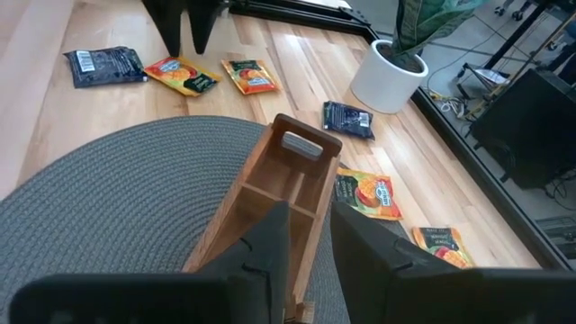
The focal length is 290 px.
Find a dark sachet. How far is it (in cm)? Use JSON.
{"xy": [346, 120], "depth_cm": 40.7}
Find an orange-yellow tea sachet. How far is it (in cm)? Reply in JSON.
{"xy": [255, 81], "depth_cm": 40.4}
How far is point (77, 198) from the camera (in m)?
0.236
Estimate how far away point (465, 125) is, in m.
2.265
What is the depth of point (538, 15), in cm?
273.4
